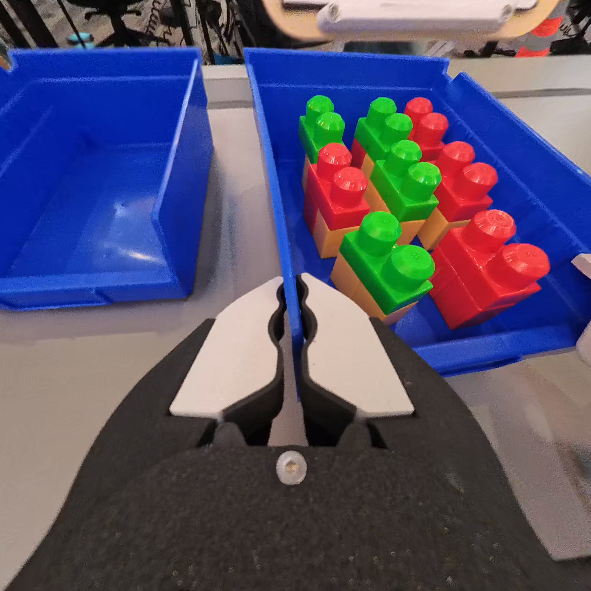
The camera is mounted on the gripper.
From the viewpoint of this photo, pixel (176, 373) is 0.073 m away.
Between the empty blue bin at (179, 160) and the grey table at (64, 367), the distance is 0.196 m.
The grey table at (64, 367) has a depth from the camera of 0.206 m.
The distance from the camera to the empty blue bin at (179, 160) is 0.197 m.
Pixel (176, 373) and pixel (300, 42) sit about 1.891 m from each other.
The estimated depth of pixel (50, 387) from the camera is 0.199 m.
